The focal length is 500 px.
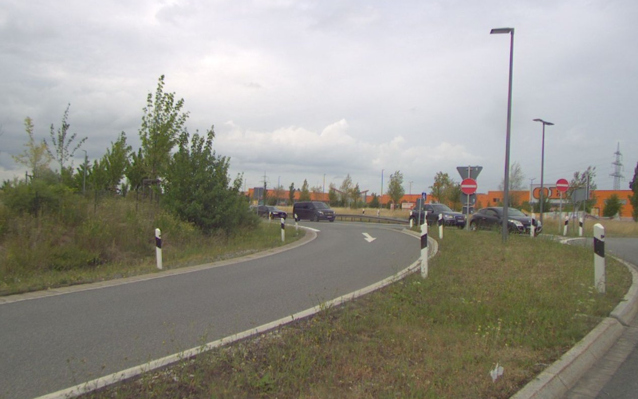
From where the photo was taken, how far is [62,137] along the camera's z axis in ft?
98.0

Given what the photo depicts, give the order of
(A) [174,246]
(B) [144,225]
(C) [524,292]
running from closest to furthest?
(C) [524,292] < (A) [174,246] < (B) [144,225]

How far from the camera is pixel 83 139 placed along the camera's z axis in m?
30.4

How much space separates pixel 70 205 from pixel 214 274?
8.02 meters

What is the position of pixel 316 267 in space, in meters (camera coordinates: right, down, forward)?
(-0.08, 1.55, 11.83)

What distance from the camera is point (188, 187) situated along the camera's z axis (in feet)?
74.9

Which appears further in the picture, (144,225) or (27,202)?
(144,225)

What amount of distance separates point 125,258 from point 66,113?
63.7 ft

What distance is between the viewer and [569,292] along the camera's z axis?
7.61 m

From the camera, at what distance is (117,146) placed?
34916 mm

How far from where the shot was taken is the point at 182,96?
23691 mm

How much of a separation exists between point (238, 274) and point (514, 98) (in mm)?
11846

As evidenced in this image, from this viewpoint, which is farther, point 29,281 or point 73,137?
point 73,137

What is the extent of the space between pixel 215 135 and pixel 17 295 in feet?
51.7

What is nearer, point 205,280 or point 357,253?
point 205,280

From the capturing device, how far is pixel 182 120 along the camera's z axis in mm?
23340

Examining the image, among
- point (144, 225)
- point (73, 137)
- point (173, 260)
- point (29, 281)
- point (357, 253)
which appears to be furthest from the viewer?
point (73, 137)

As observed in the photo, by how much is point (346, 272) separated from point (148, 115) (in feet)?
52.6

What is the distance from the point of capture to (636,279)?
9.66 m

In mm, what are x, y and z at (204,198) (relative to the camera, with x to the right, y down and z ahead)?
(-5193, -18, 22081)

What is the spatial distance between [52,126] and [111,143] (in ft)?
17.7

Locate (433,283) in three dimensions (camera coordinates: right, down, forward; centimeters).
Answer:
(191, 137, 884)

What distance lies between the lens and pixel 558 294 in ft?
27.0
